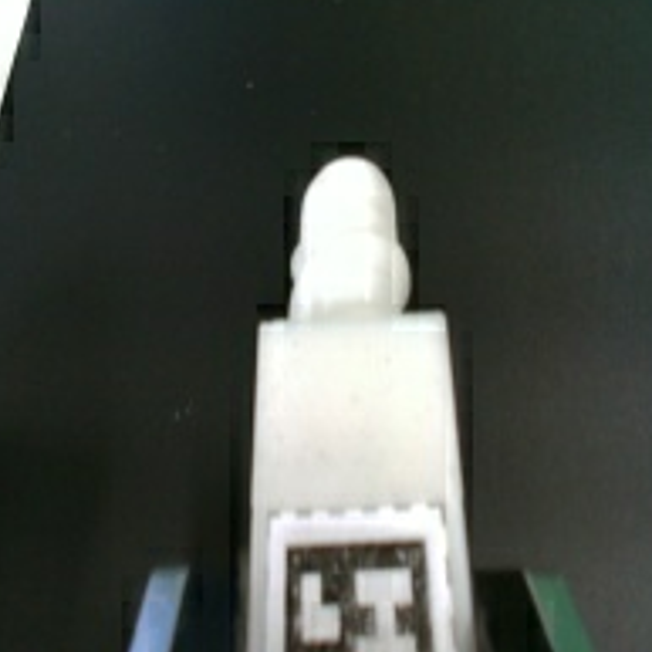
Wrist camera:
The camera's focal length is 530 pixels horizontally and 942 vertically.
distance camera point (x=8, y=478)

11.1 cm

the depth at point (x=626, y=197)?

13.3 cm

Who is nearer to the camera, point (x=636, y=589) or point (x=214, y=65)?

point (x=636, y=589)

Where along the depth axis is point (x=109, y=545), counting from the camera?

10.6 cm

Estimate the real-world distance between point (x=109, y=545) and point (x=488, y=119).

10.9 cm

